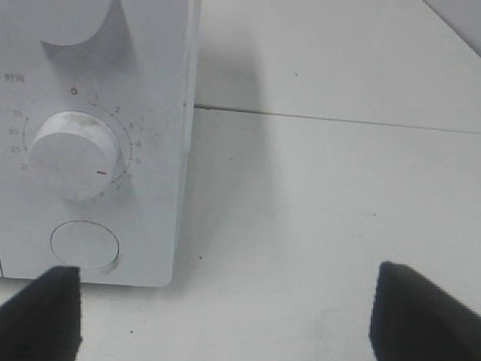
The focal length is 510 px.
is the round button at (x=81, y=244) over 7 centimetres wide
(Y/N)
N.
